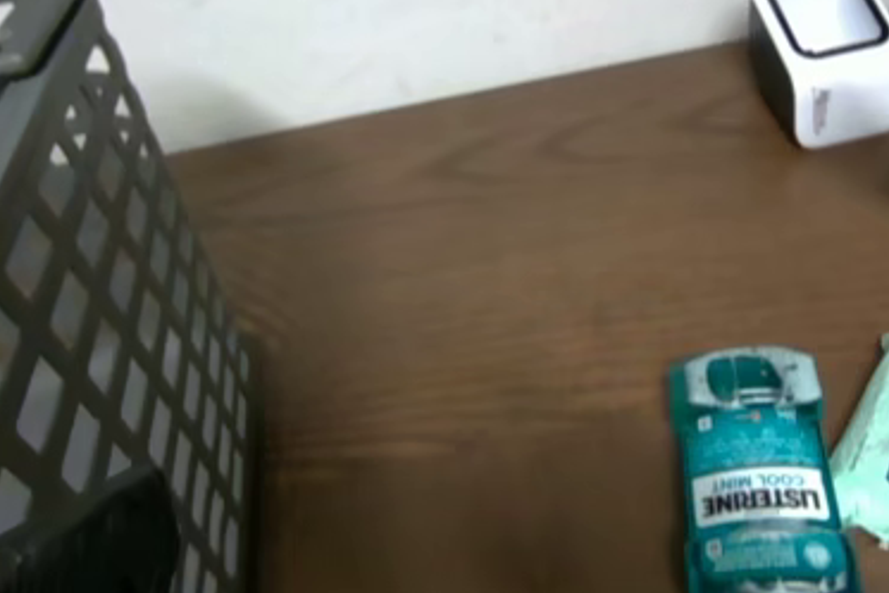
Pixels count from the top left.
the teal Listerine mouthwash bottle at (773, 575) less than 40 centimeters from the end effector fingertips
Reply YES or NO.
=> YES
